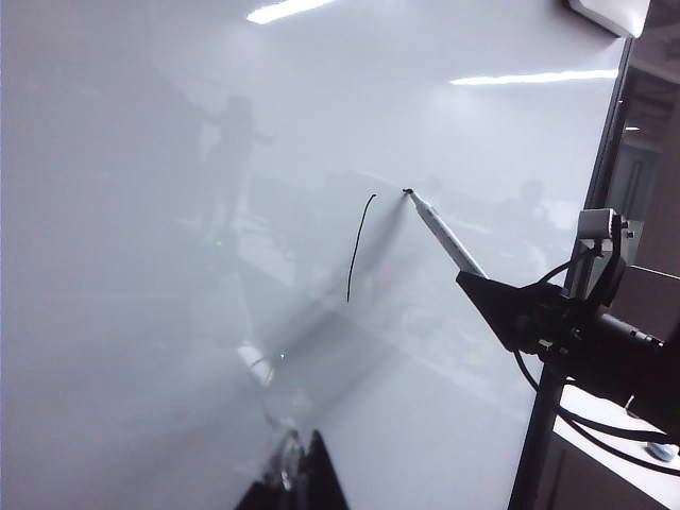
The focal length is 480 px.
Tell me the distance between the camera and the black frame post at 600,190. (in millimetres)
610 mm
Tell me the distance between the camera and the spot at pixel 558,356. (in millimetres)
348 mm
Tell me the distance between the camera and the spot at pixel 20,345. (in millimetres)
308 mm
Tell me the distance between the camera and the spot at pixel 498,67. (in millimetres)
478 mm
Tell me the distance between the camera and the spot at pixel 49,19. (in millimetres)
270 mm
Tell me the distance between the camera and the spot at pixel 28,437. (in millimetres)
324 mm
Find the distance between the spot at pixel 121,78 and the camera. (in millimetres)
298 mm
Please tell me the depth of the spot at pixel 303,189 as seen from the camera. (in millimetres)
390 mm
